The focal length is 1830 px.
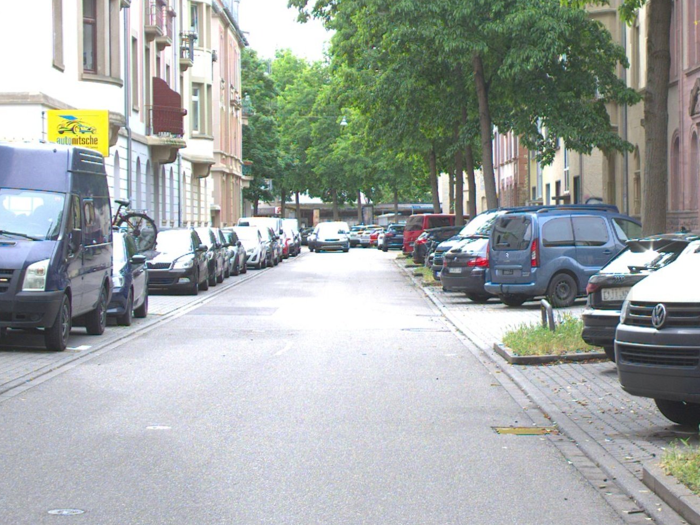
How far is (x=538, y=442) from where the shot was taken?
13.3 meters

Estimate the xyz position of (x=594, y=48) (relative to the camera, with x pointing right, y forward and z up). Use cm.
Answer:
(656, 4902, 570)

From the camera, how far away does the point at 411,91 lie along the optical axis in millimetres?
57543

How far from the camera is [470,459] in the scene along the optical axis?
12.3 meters

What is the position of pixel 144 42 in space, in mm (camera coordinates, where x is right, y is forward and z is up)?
(-6031, 53813, 6396)

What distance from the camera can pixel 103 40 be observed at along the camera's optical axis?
46.5 m

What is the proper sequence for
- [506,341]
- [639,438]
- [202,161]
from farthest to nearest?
[202,161] → [506,341] → [639,438]

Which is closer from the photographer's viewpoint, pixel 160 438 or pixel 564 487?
pixel 564 487

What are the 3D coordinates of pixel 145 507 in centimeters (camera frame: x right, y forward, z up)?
(-113, 1013, -134)

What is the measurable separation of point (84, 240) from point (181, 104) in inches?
1499

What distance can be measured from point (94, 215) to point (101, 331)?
2781 millimetres

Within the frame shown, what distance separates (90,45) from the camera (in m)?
44.1

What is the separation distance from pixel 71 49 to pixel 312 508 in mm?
33493

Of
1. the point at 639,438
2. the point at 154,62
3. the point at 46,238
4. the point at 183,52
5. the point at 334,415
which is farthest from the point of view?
the point at 183,52

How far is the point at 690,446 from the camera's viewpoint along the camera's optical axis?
41.4ft

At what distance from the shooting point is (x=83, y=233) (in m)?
23.4

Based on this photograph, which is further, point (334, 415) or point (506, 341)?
point (506, 341)

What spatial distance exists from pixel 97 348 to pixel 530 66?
81.3 ft

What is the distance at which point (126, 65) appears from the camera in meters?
46.2

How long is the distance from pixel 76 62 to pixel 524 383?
25717 millimetres

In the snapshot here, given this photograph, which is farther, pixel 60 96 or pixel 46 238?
pixel 60 96

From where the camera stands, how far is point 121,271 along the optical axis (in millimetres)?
25340

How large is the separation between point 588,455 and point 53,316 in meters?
10.3
